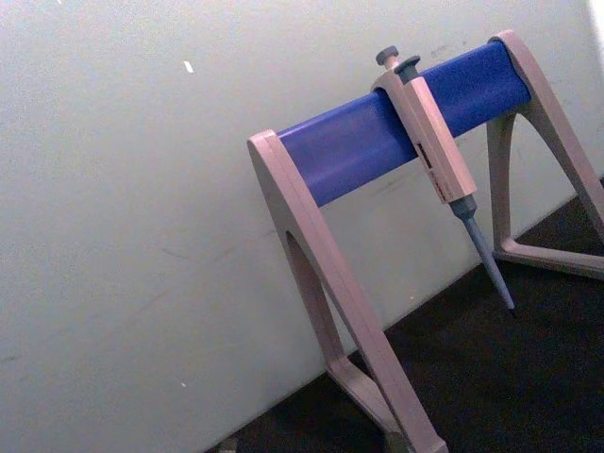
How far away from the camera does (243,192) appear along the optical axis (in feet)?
1.377

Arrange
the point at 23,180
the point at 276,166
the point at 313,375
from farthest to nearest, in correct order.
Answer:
1. the point at 313,375
2. the point at 23,180
3. the point at 276,166

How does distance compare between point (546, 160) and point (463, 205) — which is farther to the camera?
point (546, 160)

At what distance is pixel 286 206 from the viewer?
0.270 metres

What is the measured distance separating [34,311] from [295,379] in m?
0.293

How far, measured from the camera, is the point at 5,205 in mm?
348

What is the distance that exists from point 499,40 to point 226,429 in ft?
1.632

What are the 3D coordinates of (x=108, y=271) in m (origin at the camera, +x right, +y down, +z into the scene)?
(-0.202, 0.052, 0.382)

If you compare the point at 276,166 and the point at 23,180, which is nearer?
the point at 276,166

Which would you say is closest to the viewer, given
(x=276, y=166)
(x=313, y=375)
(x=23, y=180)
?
(x=276, y=166)

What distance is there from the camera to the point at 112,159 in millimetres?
372

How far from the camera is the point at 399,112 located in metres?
0.284

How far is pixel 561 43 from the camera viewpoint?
21.92 inches

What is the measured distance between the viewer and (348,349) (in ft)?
1.486

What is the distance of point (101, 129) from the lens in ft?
1.202

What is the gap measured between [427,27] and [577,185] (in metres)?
0.274

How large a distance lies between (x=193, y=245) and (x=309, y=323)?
6.69 inches

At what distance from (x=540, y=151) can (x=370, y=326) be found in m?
0.437

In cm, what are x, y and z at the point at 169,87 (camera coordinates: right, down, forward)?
(-13.8, -13.8, 38.2)

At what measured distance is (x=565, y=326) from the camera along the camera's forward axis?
346 millimetres

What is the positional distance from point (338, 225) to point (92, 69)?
0.304 meters

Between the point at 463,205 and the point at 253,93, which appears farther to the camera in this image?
the point at 253,93

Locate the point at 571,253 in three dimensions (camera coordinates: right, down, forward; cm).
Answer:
(29.5, 3.6, 40.6)
